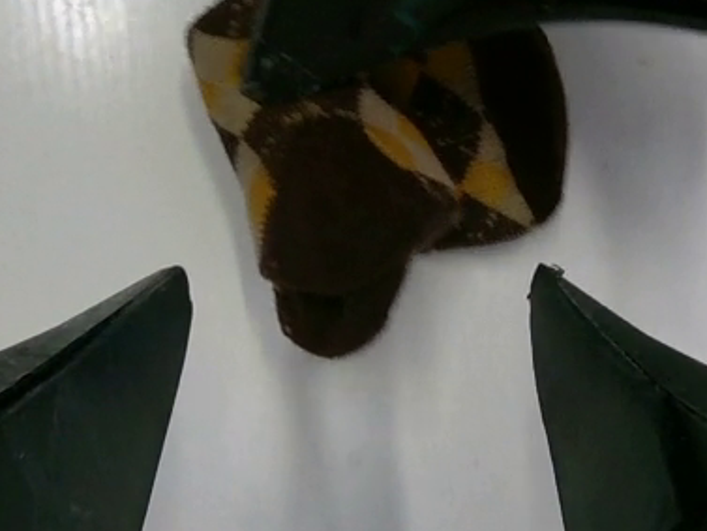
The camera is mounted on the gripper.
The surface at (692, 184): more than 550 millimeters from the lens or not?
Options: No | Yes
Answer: No
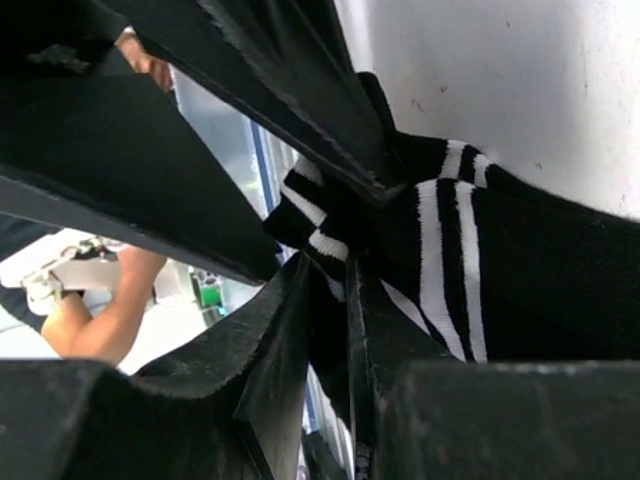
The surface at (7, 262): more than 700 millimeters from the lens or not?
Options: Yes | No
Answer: Yes
